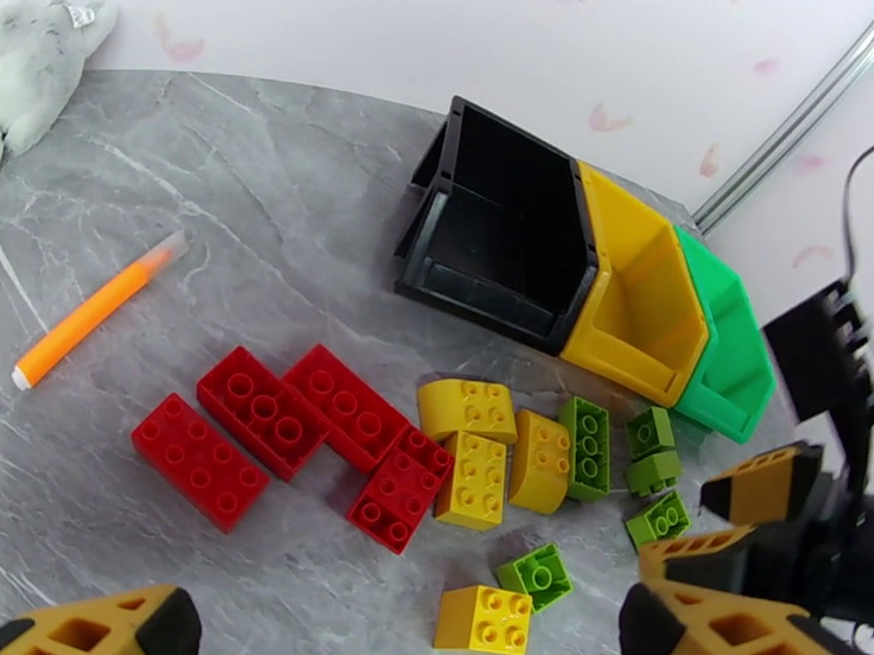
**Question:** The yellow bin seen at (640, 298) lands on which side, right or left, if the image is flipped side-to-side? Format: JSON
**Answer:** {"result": "left"}

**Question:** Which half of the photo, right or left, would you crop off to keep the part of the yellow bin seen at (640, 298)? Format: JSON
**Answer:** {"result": "left"}

